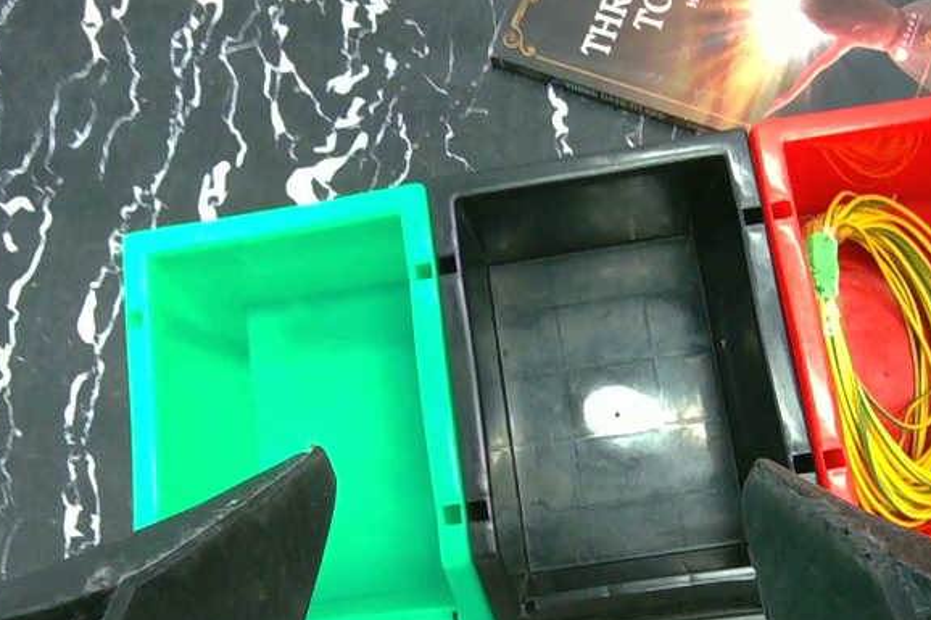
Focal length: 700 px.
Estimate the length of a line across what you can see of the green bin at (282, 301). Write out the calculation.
Actual size ≈ 11.8 cm
Opposite edges: (135, 469), (452, 416)
Size in pixels = √((452 - 135)² + (469 - 416)²) = 321 px
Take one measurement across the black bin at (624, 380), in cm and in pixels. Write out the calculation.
Actual size ≈ 11.7 cm
Opposite edges: (458, 412), (791, 364)
Size in pixels = √((791 - 458)² + (412 - 364)²) = 336 px
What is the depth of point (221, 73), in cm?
36.5
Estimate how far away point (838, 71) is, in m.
0.326
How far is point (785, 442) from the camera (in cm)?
23.6
